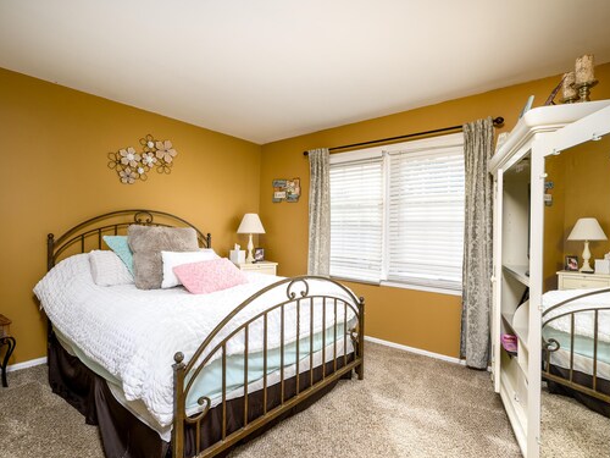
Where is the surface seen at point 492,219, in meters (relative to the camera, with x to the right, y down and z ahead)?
(1.67, -0.08, 2.75)

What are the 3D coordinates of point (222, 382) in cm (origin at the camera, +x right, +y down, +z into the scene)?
(-40, 76, 152)

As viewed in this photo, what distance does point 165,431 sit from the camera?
1.35m

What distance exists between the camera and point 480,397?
7.43ft

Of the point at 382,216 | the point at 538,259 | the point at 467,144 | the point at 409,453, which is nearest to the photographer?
the point at 538,259

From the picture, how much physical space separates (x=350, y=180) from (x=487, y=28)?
205cm

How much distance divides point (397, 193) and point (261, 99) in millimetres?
1729

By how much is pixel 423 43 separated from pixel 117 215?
126 inches

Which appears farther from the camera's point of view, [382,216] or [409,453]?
[382,216]

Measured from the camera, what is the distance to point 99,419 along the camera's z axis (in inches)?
67.8

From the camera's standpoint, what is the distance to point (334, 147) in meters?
3.93

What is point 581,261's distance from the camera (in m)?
1.22

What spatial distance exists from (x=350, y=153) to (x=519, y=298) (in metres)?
2.40

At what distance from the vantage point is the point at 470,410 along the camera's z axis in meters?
2.09

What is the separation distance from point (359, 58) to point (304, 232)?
7.47 feet

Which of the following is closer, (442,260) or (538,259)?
(538,259)

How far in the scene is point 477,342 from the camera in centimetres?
273

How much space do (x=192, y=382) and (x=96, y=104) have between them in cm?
305

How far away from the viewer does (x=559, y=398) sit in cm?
125

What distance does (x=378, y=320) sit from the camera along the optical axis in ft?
11.5

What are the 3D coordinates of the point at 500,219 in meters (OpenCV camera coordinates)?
(1.33, -0.06, 2.09)

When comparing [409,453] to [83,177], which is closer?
[409,453]

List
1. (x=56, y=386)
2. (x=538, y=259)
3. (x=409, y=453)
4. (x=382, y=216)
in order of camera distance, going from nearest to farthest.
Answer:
1. (x=538, y=259)
2. (x=409, y=453)
3. (x=56, y=386)
4. (x=382, y=216)
